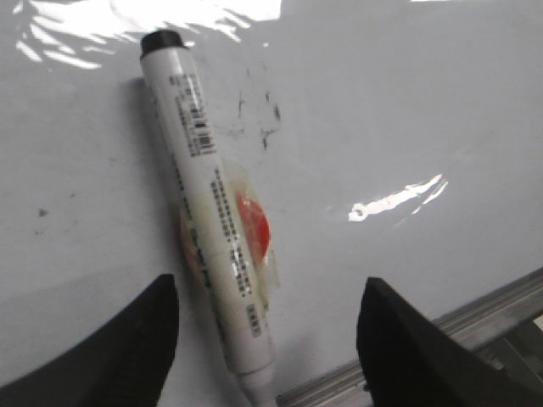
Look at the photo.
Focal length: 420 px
- Work out how far the marker at <213, 230> is from the camera's viewpoint.
- Estimated at 12.7 cm.
- Work out how far the surface at <47, 64> is from the camera's viewpoint.
- Estimated at 13.3 cm.
- Work out how far the surface at <355, 123> is from the camera's viewpoint.
- Estimated at 18.0 cm.
- Work out how far the surface at <461, 376> is from the camera's viewpoint.
- Estimated at 7.1 cm.
- Work out how far the surface at <316, 223> is from the camera's viewpoint.
- Estimated at 16.8 cm.
- Work out how far the surface at <176, 39> is from the camera's viewpoint.
- Estimated at 13.0 cm.
